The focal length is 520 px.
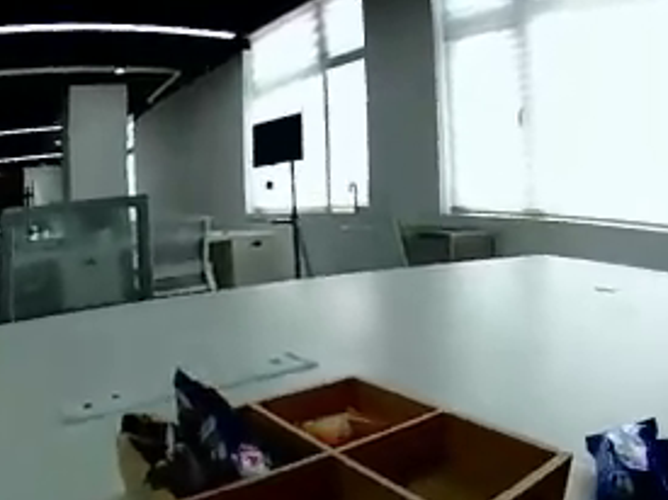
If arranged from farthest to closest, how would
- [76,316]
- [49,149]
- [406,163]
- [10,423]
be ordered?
[49,149]
[406,163]
[76,316]
[10,423]

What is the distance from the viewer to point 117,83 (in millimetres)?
5283

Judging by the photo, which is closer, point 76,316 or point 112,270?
point 76,316

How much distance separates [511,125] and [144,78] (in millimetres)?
4531

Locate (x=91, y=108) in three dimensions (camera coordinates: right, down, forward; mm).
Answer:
(-2668, -1697, 5125)

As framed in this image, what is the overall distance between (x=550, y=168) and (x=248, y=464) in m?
2.554

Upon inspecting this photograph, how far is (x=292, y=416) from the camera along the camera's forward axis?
36.8cm

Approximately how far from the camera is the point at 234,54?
475.3cm

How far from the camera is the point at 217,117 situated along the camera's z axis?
16.651ft

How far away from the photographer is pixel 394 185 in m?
3.293

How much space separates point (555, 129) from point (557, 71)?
1.033 feet

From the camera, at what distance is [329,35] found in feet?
12.409

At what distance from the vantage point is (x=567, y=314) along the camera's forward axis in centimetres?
85.1

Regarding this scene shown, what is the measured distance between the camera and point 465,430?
1.034ft

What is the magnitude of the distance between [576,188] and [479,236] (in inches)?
22.77

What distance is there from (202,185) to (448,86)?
3.212 meters

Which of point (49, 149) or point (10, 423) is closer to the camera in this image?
point (10, 423)

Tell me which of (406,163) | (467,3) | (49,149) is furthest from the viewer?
(49,149)

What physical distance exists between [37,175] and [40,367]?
6.028m

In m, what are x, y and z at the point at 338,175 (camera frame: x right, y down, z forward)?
(0.038, -0.559, 3.809)

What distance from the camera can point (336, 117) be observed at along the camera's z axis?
379.7cm

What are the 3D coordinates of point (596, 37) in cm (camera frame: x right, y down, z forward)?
(129.4, -111.8, 215.7)

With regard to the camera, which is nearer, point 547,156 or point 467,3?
point 547,156
